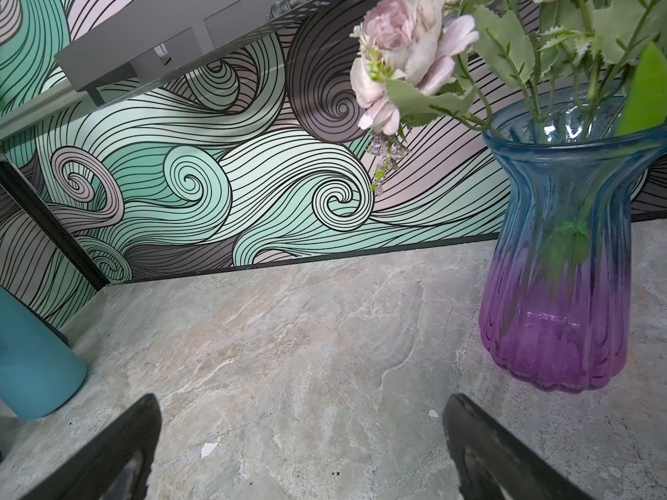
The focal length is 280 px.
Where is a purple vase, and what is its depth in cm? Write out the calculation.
Pixel: (556, 303)
Opposite edges: (551, 389), (590, 125)
Size in the image = sqrt((590 - 551)^2 + (389 - 125)^2) = 267 px
Real size ≈ 20.8 cm
Distance = focal length * real size / size in the image = 280 * 20.8 / 267 = 21.8 cm
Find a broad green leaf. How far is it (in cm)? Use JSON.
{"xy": [502, 46], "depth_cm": 20.2}
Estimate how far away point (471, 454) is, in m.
0.08
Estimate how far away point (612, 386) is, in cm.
25.8
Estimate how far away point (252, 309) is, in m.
0.50
